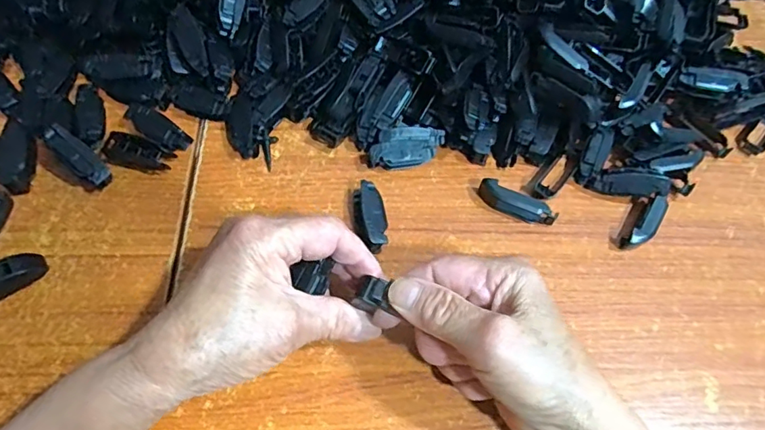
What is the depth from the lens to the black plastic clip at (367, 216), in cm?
34.2
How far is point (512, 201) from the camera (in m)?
0.349
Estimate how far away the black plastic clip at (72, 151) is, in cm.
34.1
